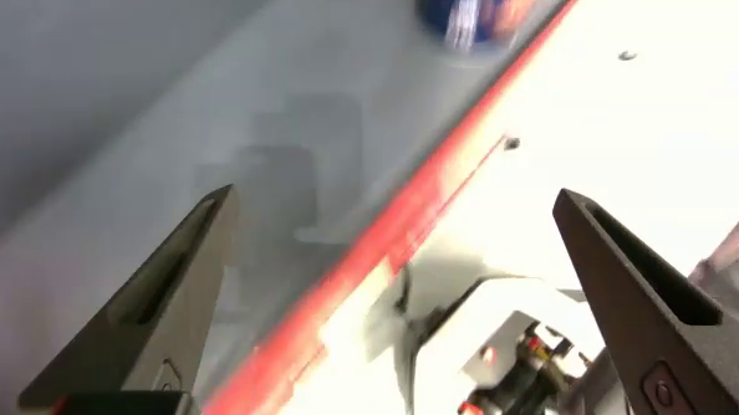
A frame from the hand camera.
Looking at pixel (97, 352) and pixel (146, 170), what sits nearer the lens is pixel (97, 352).
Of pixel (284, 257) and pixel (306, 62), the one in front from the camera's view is pixel (284, 257).
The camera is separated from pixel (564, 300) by 100.5 centimetres.
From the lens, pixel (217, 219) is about 10.8 centimetres away.
